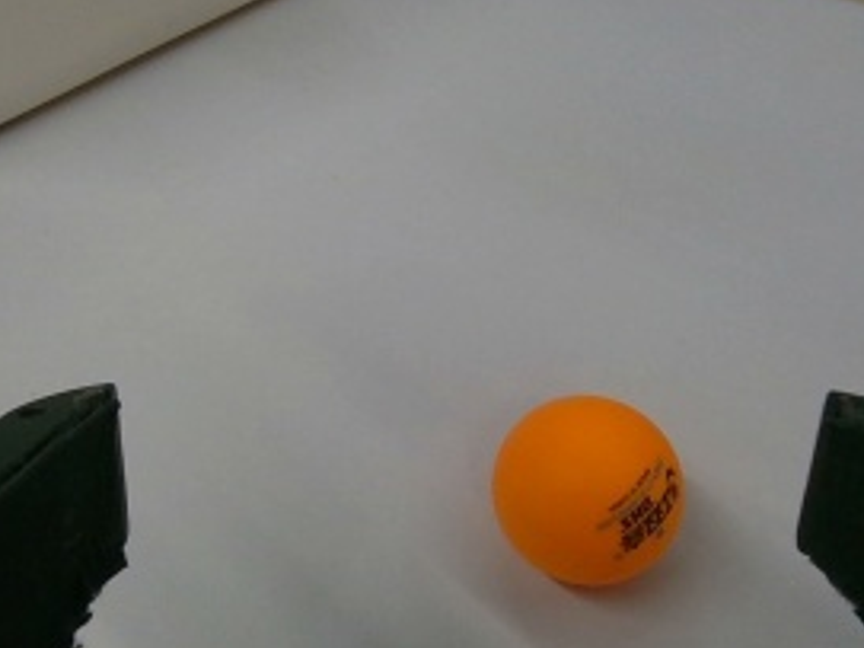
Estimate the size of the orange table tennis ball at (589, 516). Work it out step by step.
Actual size ≈ 3.8 cm
Edge pixels: (589, 397), (589, 585)
Size in the image = 585 - 397 = 188 px
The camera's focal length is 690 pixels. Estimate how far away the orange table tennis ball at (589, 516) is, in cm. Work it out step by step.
Depth = focal length * actual size / size in the image = 690 * 3.8 / 188 = 13.9 cm
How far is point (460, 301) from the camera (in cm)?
20.8
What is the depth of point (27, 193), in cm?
25.8
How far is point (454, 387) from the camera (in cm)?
18.9
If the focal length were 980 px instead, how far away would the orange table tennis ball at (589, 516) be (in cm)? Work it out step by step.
Depth = focal length * actual size / size in the image = 980 * 3.8 / 188 = 19.8 cm
